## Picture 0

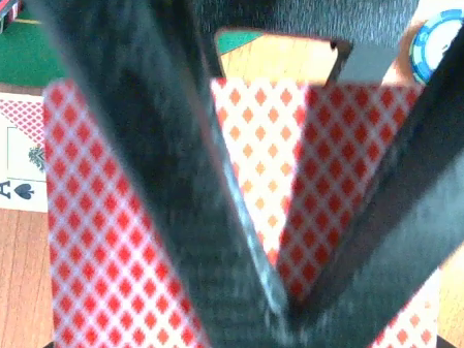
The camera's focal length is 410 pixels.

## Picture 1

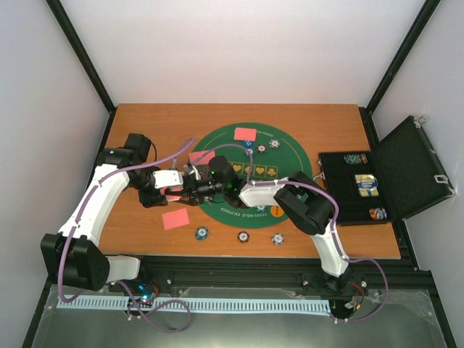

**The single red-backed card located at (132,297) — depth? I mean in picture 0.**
about 62 mm

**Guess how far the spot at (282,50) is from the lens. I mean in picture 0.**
about 227 mm

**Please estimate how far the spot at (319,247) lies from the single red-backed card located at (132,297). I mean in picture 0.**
about 30 mm

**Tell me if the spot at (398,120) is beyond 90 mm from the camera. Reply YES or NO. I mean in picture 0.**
NO

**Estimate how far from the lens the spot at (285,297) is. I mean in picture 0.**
about 62 mm

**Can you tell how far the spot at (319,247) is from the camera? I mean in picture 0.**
about 64 mm

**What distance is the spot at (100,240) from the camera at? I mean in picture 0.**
about 62 mm

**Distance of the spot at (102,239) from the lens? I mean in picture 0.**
about 62 mm

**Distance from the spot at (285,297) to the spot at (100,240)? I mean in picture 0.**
about 30 mm

